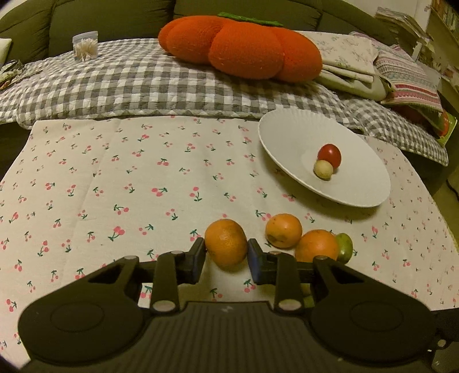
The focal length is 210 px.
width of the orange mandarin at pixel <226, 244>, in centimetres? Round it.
approximately 3 centimetres
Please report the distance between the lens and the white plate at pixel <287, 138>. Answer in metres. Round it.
approximately 0.30 metres
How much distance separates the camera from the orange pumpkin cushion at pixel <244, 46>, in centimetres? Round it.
approximately 28 centimetres
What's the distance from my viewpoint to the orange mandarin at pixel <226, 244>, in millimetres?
approximately 145 millimetres
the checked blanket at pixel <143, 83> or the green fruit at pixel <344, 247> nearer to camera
the green fruit
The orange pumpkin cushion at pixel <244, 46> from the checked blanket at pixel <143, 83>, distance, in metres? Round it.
approximately 0.18 metres
